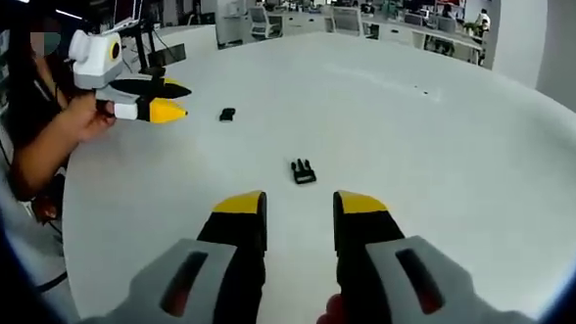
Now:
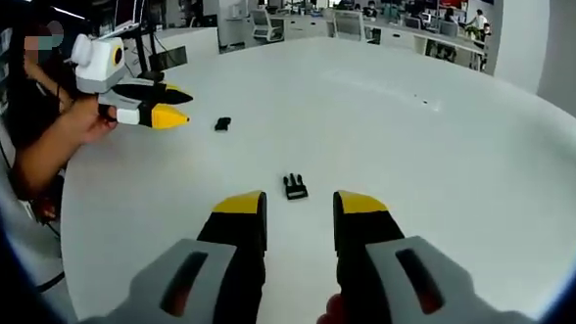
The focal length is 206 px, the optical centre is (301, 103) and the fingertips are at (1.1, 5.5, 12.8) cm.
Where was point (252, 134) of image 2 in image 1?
[253, 127]
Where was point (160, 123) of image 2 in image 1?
[158, 118]
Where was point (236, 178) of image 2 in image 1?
[238, 171]
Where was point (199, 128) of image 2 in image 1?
[198, 122]
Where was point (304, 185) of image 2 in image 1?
[312, 170]
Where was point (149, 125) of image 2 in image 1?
[147, 120]
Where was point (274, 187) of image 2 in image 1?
[282, 171]
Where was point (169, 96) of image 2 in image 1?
[168, 90]
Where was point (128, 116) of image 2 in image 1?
[126, 111]
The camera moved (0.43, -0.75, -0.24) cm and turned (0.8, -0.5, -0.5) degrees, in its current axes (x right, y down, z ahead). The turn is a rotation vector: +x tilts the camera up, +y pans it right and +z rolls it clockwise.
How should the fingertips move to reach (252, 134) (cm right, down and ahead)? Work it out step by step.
In image 1: (253, 127)
Lens distortion: small
Without the rotation = (253, 127) rotated by (-0.8, 0.5, 0.5) degrees = (255, 129)
Parallax in y = 129 - 134 = -5 px, too small to triangulate
Depth ≈ 27.3 cm
Right of the camera ≈ -6.8 cm
Down from the camera ≈ 4.2 cm
Offset = (right, down, depth) - fingertips = (-6.8, 4.2, 27.3) - (1.1, 5.5, 12.8) = (-7.9, -1.3, 14.5) cm
Between the fingers? no
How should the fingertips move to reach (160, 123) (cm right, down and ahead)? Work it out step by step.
In image 1: (158, 118)
Lens distortion: too large to triangulate
Depth ≈ 21.3 cm
Right of the camera ≈ -17.8 cm
Down from the camera ≈ 2.6 cm
Offset = (right, down, depth) - fingertips = (-17.8, 2.6, 21.3) - (1.1, 5.5, 12.8) = (-18.9, -2.9, 8.5) cm
Between the fingers? no
